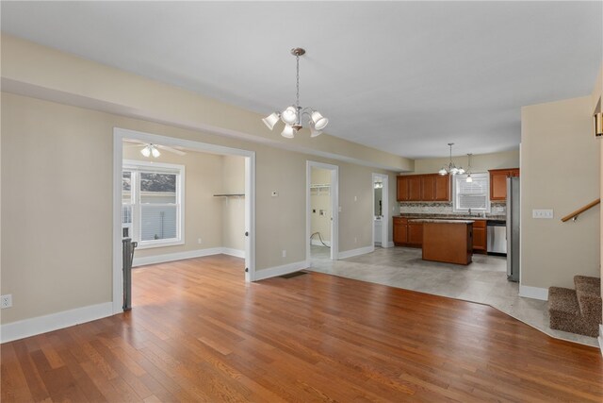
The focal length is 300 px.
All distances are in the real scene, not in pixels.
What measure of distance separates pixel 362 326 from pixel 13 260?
353cm

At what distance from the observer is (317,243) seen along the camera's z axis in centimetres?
947

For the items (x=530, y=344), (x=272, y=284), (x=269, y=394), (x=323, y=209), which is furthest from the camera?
(x=323, y=209)

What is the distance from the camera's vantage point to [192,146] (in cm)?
432

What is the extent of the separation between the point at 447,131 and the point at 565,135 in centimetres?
198

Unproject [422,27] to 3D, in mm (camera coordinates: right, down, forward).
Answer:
(946, -1355, 2359)

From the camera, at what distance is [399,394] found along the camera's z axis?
6.79 ft

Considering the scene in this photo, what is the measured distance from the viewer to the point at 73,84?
2.88 m

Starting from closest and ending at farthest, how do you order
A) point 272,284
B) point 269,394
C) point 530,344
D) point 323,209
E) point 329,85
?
point 269,394
point 530,344
point 329,85
point 272,284
point 323,209

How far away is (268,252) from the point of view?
17.8 feet

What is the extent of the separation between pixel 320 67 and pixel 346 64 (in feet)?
0.84

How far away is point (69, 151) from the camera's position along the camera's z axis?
3.26 m

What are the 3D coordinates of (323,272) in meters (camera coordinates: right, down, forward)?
(0.42, 1.35, 5.79)

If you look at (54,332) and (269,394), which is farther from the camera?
(54,332)

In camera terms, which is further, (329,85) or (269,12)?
(329,85)

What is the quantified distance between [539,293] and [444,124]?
291cm

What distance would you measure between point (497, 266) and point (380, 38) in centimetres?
561

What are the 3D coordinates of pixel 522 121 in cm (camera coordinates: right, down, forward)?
(308, -112, 421)

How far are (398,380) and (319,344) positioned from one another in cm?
80

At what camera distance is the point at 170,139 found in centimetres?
406

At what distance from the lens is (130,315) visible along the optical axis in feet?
11.6

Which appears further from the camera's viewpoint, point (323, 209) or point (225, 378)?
point (323, 209)

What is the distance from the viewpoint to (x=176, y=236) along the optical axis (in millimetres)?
7078
